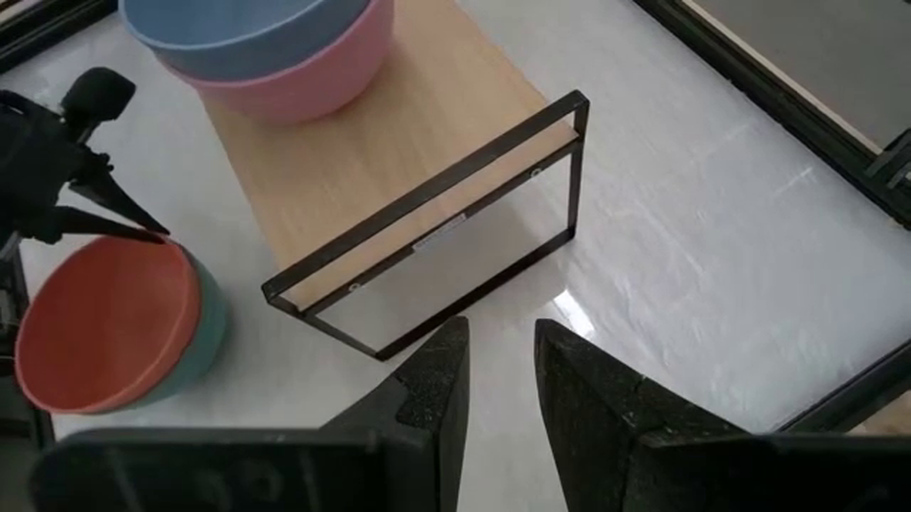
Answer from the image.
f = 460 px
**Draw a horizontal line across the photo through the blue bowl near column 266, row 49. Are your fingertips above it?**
No.

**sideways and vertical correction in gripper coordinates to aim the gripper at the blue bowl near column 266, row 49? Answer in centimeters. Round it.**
You'd move 11 cm to the left and 7 cm up.

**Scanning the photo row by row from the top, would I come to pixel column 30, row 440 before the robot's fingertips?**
No.

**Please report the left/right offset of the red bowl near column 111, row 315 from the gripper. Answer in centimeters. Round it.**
32 cm to the left, roughly.

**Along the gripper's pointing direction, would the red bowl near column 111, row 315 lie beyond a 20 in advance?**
No.

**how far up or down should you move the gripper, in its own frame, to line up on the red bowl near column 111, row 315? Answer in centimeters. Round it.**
The gripper's vertical error to the red bowl near column 111, row 315, expressed in its own frame, is 13 cm down.

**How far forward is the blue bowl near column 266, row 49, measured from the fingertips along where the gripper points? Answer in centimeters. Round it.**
Roughly 16 cm.

